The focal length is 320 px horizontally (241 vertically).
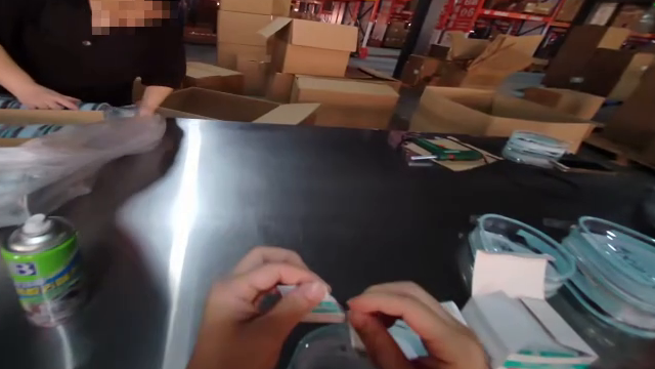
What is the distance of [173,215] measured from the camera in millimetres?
3226

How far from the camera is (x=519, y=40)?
12.111 feet

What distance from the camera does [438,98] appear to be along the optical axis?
1807 mm

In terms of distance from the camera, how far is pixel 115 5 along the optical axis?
0.533 meters

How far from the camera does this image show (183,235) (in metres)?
3.203

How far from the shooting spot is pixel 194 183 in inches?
136.89

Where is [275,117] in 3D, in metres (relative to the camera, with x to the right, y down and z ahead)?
(-0.281, -0.474, 1.702)

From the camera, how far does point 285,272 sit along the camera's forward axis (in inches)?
10.44

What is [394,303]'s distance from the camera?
0.262 m

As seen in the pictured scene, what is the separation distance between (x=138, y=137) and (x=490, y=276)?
2.381 feet

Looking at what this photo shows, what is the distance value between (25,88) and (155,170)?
426 millimetres

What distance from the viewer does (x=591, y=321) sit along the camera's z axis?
25.98 inches

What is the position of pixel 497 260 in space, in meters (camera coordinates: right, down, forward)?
(0.228, 0.127, 0.538)

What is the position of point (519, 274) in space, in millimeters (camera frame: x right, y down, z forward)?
(260, 152, 552)
